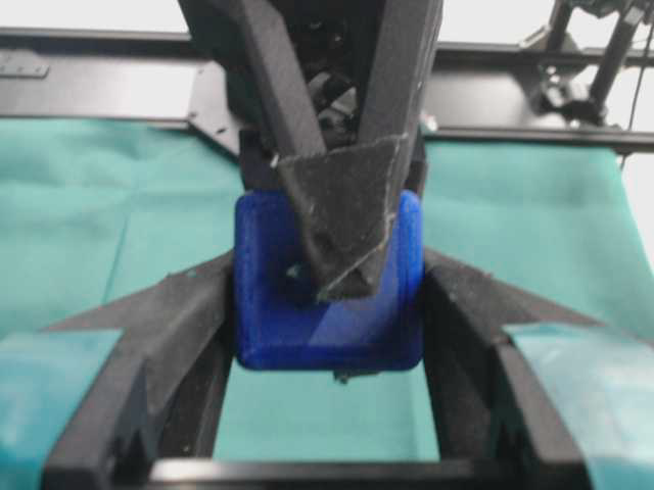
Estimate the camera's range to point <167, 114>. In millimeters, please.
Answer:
654 millimeters.
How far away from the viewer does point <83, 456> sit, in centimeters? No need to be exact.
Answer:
7 centimeters.
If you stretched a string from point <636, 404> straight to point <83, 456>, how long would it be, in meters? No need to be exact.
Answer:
0.07 meters.
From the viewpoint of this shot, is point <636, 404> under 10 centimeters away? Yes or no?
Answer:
Yes.
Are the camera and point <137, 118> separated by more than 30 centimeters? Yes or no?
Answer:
Yes.
